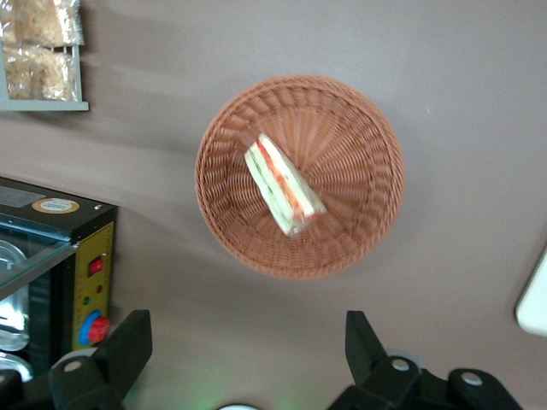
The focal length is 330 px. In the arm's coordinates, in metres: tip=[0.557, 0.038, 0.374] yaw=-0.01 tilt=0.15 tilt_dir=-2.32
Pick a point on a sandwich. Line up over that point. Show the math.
Sandwich: pixel (284, 184)
Where the gripper would land: (285, 193)
Offset right in the image ≈ -0.002 m
Offset up in the image ≈ 0.010 m
Image right, in the arm's axes = (cos(yaw), sin(yaw)) = (cos(-0.01), sin(-0.01)) = (1.000, -0.010)
Image up, in the arm's axes = (-sin(yaw), cos(yaw)) = (0.010, 1.000)
Move = offset right × image right + offset up × image up = -0.002 × (1.000, -0.010) + 0.010 × (0.010, 1.000) = (-0.002, 0.010) m
Goal = tip + move = (0.557, 0.038) + (-0.002, 0.010) = (0.555, 0.048) m
Distance to move = √((-0.002)² + 0.010²) = 0.010 m
Already lined up (within 0.02 m)? 0.010 < 0.02, so yes
